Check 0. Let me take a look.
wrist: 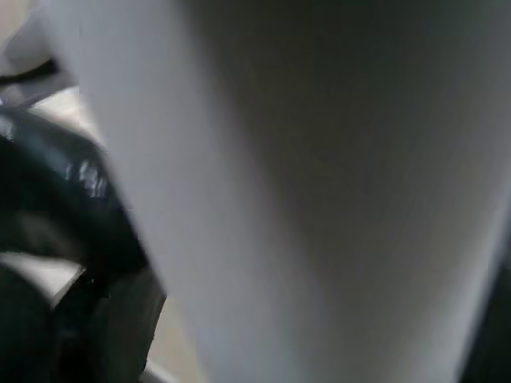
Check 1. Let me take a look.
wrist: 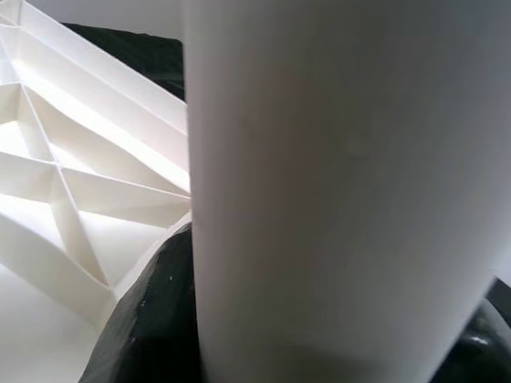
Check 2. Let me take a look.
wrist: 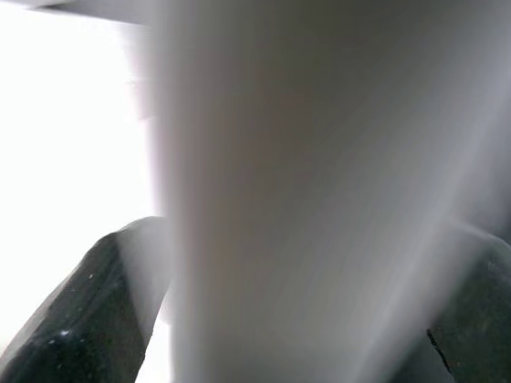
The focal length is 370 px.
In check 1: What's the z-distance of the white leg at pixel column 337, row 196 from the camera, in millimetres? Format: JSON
{"estimate_mm": 51}
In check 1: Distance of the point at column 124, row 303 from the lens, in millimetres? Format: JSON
{"estimate_mm": 63}
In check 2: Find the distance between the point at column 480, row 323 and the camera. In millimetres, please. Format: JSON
{"estimate_mm": 72}
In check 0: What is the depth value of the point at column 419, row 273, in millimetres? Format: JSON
{"estimate_mm": 54}
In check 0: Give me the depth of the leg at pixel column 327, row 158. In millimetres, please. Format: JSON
{"estimate_mm": 47}
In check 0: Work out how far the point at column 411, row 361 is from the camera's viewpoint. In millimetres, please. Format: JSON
{"estimate_mm": 61}
